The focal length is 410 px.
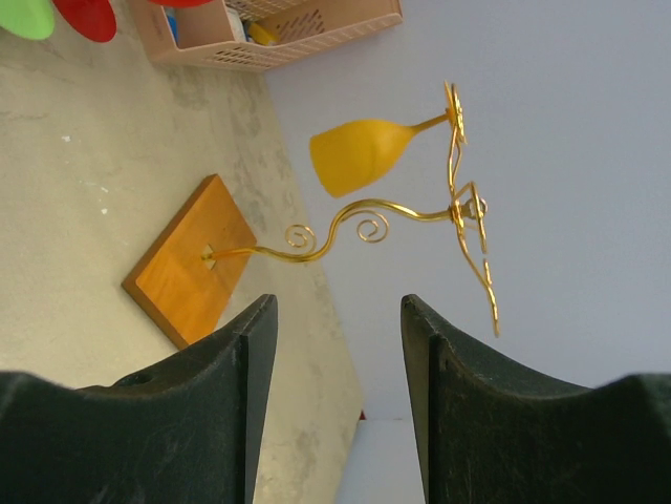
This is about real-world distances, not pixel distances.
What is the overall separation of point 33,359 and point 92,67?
11.31 inches

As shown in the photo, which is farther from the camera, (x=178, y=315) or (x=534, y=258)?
(x=534, y=258)

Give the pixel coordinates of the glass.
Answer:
(362, 155)

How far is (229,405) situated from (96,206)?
0.380m

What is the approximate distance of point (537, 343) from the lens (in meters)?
0.842

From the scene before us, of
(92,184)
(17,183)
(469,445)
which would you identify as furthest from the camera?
(92,184)

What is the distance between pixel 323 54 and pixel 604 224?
1.934 ft

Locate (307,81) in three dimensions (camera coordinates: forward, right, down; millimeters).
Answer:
(766, -65, -329)

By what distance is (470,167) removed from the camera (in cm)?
75.3

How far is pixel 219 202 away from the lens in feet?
1.784

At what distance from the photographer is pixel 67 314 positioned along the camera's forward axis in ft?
1.137

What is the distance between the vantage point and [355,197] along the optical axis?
82.9cm

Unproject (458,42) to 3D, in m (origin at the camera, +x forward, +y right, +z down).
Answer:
(0.684, 0.195, -0.360)

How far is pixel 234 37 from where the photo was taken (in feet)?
1.678

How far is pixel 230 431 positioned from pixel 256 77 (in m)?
0.768

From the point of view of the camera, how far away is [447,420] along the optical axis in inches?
3.40

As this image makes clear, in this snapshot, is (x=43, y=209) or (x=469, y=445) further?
(x=43, y=209)

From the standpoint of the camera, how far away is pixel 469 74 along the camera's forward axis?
697 mm
